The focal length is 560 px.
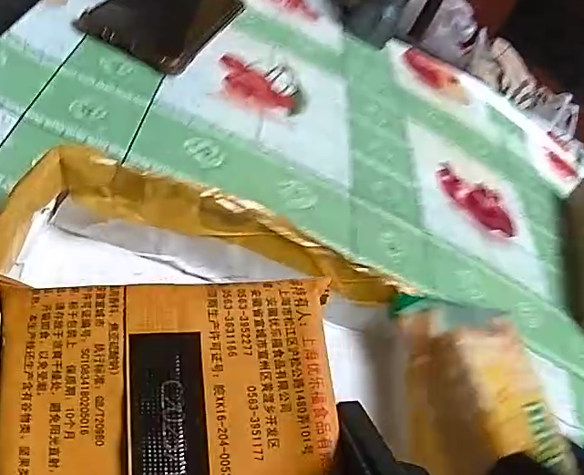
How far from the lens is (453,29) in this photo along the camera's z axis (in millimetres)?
1422

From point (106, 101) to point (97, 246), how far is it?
11.1 centimetres

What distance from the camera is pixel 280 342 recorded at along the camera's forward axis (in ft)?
0.374

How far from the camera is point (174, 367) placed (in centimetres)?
10.6

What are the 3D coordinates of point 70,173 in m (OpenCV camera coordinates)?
(-0.081, -0.024, 0.196)

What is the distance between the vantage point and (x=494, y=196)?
1.534ft

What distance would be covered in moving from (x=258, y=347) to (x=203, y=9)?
37.0 cm

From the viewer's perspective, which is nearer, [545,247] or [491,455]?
[491,455]

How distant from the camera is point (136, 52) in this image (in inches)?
13.10

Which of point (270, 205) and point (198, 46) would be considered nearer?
point (270, 205)

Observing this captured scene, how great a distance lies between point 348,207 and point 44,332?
253mm

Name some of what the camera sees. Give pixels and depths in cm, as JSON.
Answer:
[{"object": "yellow-rimmed tray", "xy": [31, 205], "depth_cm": 17.6}]

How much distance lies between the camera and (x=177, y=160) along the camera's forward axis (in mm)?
292

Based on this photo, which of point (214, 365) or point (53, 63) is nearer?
point (214, 365)

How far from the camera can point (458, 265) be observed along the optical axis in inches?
14.36

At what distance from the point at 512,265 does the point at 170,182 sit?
11.60 inches

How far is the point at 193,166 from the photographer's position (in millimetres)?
295

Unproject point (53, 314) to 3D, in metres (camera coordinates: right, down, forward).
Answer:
(-0.049, 0.016, 0.108)
